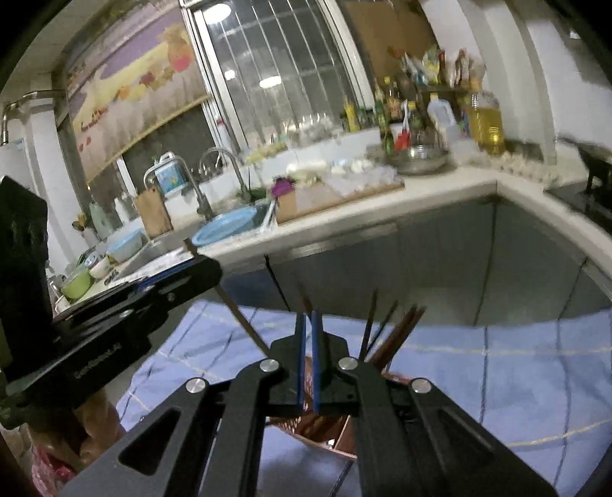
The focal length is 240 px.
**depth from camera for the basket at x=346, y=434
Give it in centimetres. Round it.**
I'd estimate 20 cm.

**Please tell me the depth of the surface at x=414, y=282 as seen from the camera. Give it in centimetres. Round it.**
It's about 71 cm away.

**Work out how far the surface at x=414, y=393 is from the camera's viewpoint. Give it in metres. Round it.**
The surface at x=414, y=393 sits about 0.06 m away.

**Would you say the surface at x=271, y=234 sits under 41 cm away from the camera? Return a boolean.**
False

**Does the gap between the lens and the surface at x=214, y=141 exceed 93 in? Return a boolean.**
False

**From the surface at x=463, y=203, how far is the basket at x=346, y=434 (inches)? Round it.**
Around 26 in.

